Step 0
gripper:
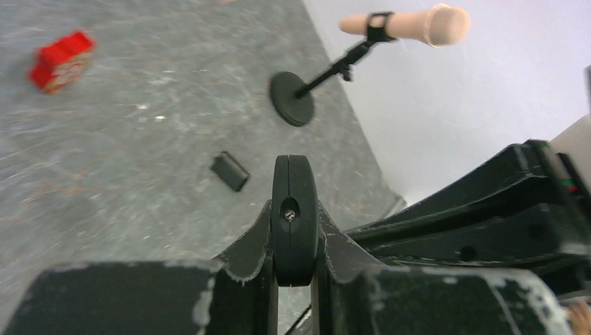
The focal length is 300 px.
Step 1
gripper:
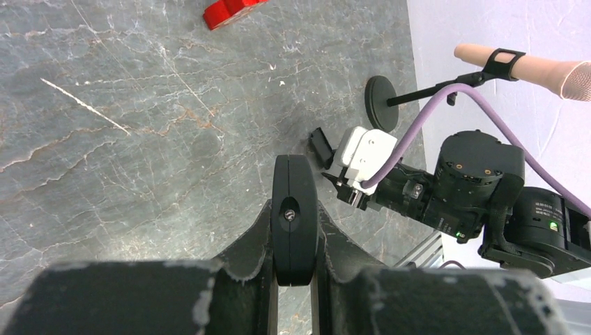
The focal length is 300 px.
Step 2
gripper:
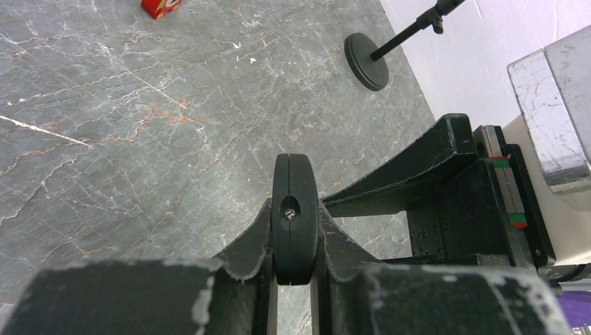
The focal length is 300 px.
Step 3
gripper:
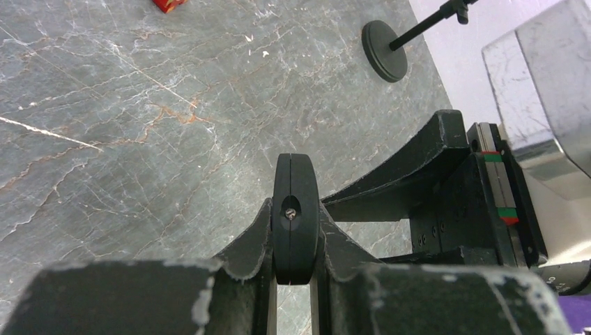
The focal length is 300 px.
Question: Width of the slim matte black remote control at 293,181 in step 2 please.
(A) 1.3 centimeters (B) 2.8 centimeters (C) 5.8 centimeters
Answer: (A)

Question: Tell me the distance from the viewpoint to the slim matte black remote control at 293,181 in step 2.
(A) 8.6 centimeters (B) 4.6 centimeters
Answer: (A)

